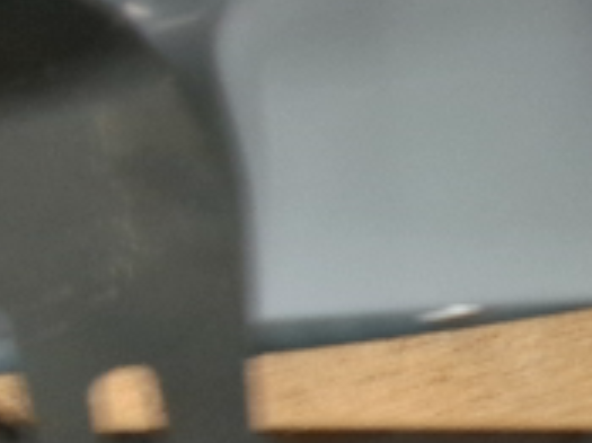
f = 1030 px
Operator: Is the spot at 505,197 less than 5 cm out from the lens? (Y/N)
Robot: N
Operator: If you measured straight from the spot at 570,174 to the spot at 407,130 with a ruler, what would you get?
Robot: Looks like 1.3 cm.
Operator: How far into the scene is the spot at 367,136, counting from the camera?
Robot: Approximately 7.9 cm.
